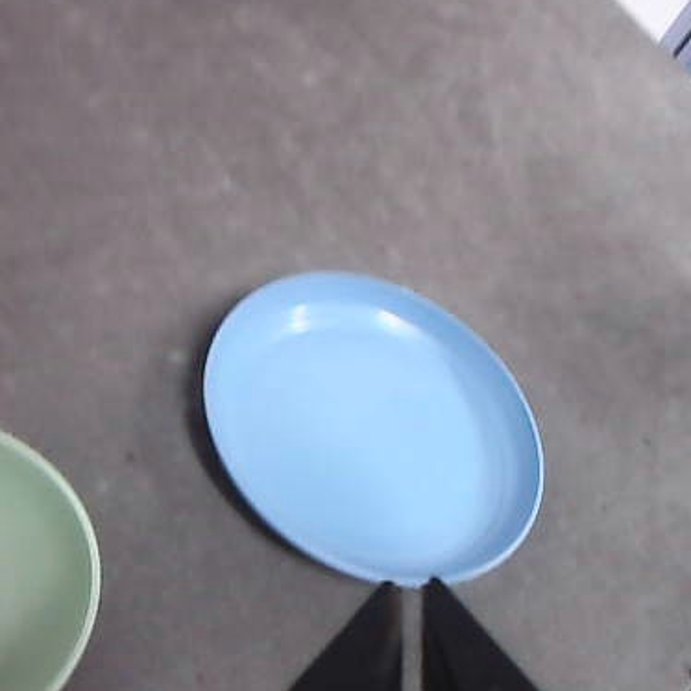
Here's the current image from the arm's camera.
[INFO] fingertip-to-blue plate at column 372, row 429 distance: 35.2 centimeters
